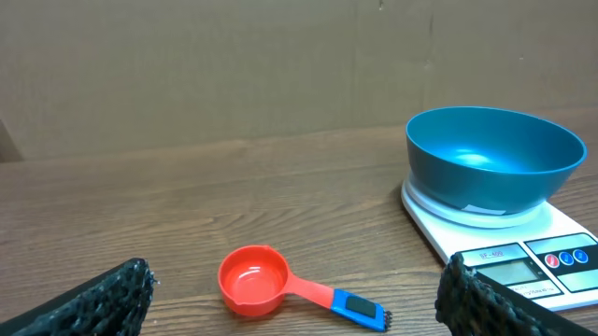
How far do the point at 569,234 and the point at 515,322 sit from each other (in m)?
0.329

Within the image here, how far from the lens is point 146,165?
54.1 cm

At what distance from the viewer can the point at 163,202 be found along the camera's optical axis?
17.25 inches

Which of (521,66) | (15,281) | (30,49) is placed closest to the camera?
(15,281)

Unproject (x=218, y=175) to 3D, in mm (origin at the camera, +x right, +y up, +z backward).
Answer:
(-133, -10, -496)

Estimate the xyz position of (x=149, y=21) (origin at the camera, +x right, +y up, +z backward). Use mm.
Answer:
(-252, 248, -504)

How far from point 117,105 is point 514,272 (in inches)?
25.41

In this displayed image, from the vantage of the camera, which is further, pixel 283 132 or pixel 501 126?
pixel 283 132

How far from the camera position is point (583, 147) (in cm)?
28.4

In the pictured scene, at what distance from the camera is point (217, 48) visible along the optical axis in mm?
534

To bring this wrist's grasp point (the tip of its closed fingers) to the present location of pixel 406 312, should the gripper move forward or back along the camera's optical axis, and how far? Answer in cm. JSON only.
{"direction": "forward", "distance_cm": 16.9}

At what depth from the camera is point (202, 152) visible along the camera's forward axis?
572mm

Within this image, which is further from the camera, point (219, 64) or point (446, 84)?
point (446, 84)

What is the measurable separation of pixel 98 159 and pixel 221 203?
1.058ft

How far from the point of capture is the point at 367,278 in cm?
29.8

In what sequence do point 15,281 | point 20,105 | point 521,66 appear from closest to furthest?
1. point 15,281
2. point 20,105
3. point 521,66

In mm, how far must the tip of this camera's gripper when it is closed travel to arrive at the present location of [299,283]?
187

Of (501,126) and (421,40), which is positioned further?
(421,40)

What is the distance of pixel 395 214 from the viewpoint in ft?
1.243

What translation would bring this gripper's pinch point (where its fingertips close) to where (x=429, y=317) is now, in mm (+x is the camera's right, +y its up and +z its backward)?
(112, -94, -163)

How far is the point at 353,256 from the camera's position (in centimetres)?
32.5

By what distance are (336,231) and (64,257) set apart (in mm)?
321

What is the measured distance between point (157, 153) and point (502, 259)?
1.861 feet

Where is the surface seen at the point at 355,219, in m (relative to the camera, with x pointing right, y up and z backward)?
(0.069, -0.063, -0.375)

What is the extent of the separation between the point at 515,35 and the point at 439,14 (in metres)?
0.164

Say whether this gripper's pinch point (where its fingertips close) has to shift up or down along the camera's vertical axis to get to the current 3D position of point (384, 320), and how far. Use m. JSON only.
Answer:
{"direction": "down", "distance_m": 0.093}

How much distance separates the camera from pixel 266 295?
0.899 feet
